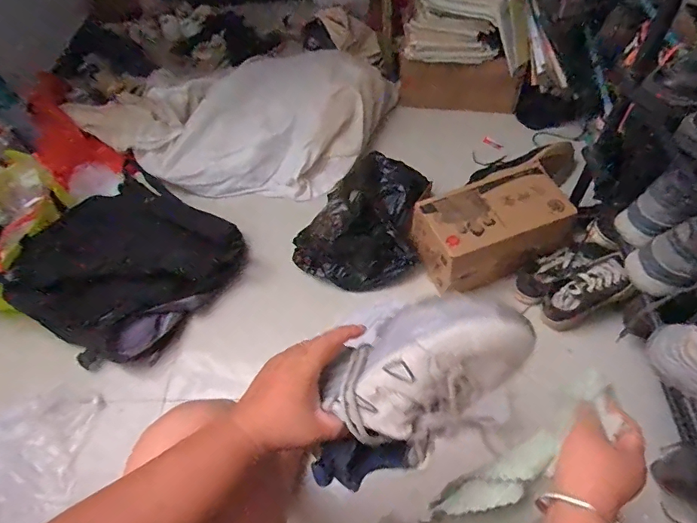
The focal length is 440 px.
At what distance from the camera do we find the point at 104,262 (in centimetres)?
110.8

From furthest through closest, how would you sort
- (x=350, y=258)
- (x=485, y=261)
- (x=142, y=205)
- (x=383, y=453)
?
(x=142, y=205) > (x=350, y=258) > (x=485, y=261) > (x=383, y=453)

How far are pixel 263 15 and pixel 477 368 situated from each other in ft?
4.136

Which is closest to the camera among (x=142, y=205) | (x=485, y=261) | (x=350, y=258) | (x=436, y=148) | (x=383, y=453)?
(x=383, y=453)

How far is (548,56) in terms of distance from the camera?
1185 mm

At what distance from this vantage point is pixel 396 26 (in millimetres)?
1334

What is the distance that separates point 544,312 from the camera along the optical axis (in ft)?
3.116

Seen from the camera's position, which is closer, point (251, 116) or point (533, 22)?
point (533, 22)

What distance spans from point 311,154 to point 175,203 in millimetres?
408

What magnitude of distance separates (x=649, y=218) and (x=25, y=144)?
4.587ft

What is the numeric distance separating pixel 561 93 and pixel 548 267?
57.9cm

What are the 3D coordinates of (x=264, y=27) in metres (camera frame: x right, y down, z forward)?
(-0.241, -0.680, 1.299)

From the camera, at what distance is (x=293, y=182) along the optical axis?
4.073 ft

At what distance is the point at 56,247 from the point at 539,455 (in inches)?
43.66

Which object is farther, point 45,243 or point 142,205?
point 142,205

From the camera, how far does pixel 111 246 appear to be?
112.2cm

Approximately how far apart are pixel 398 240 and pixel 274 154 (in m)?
0.499

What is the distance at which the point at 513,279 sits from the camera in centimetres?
99.8

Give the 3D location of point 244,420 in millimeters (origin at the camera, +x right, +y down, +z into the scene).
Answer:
(-93, 143, 402)

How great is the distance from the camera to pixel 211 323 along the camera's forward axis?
1.060m

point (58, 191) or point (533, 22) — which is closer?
point (533, 22)

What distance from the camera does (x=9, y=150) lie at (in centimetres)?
112.3

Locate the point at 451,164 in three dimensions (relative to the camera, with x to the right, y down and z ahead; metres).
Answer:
(0.321, -0.299, 1.363)
